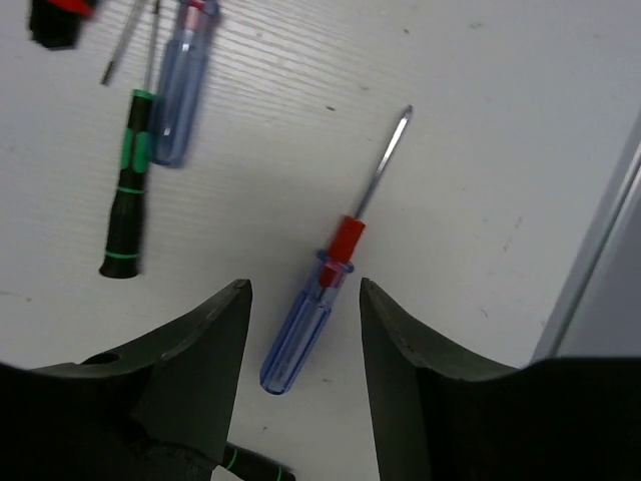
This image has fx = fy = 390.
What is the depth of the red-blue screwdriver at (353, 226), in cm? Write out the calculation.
True span ~ 18.7 cm
Endpoints: (267, 392), (411, 116)
Apparent span = sqrt((411 - 267)**2 + (392 - 116)**2) = 311 px
Depth = focal length * true span / apparent span = 390 * 18.7 / 311 = 23.5 cm
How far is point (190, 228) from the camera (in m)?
0.222
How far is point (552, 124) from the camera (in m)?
0.237
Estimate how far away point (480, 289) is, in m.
0.263
